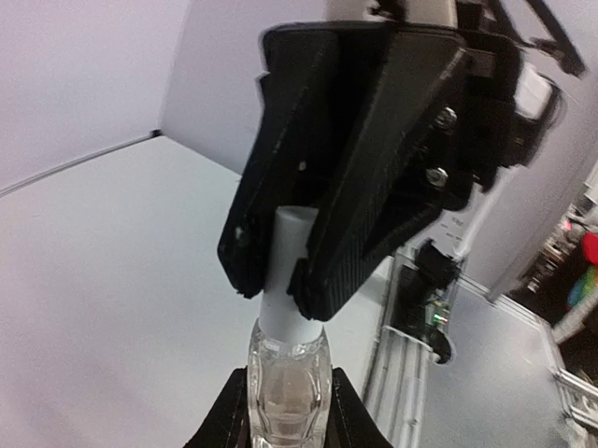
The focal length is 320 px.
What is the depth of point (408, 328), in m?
0.53
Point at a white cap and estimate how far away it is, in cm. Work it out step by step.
Position in the image: (283, 324)
Edges: (291, 206), (291, 343)
Size in the image = 343 - 206 = 137 px
Real size ≈ 3.3 cm
Depth = focal length · real size / size in the image = 320 · 3.3 / 137 = 7.7 cm
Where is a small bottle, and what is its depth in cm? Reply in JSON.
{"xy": [290, 369], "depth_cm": 7.0}
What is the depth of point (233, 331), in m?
0.42
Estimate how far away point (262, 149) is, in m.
0.08
